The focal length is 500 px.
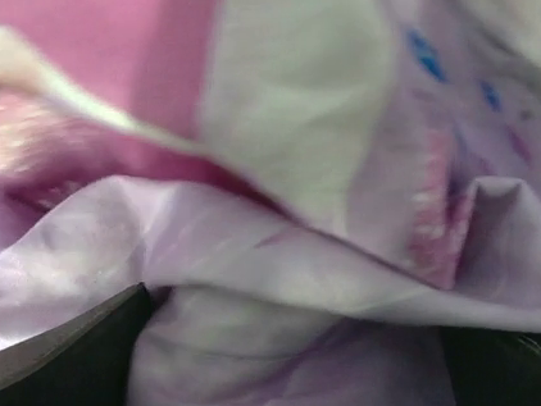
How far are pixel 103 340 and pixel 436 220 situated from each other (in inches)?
3.10

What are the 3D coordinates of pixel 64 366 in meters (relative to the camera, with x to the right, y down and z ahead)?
(-0.039, 0.031, 0.094)

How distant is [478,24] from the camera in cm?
11.8

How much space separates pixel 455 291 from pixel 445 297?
1.3cm

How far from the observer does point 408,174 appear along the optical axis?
107mm

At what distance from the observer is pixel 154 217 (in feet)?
0.433

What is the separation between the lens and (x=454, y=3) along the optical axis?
0.116 meters

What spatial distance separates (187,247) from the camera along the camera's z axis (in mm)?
122

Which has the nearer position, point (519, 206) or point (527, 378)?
point (527, 378)

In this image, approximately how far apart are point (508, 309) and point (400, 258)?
0.025 meters

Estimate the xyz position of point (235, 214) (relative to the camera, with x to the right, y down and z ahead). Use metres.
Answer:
(-0.008, 0.003, 0.122)

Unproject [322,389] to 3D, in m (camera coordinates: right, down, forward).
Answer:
(0.013, 0.046, 0.118)

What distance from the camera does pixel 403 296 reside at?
103mm

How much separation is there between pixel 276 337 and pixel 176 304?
0.087ft

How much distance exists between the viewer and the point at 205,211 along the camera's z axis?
0.410 ft

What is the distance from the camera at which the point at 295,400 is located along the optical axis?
118mm

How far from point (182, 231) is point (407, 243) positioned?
54mm

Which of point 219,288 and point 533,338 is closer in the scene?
point 533,338

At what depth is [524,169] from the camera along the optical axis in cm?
13.6

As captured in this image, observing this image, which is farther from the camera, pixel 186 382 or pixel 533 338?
pixel 186 382
